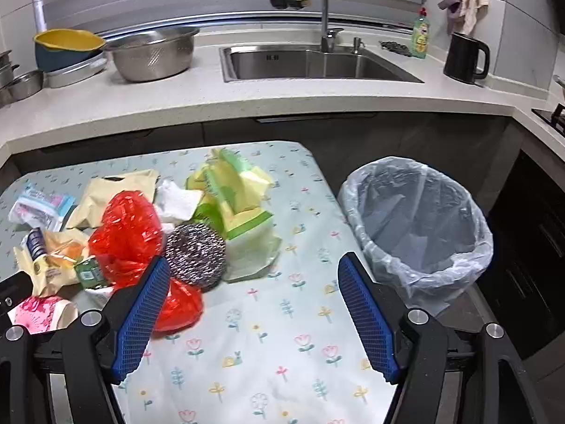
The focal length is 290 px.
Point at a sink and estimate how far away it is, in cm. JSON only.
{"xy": [313, 64], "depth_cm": 99.7}
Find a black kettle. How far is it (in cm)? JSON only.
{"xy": [465, 59], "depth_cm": 72.1}
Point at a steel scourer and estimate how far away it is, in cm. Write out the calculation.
Pixel: (196, 253)
Opposite edges: (195, 222), (195, 287)
Span in pixels = 287 − 222 = 65 px
Real span ≈ 7.2 cm
Depth = focal length × real span ÷ span in pixels = 290 × 7.2 ÷ 65 = 32.1 cm
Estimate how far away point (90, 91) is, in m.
0.69
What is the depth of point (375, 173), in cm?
46.0
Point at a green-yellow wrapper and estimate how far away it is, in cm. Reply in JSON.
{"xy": [239, 195], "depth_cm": 31.4}
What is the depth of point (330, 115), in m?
0.62
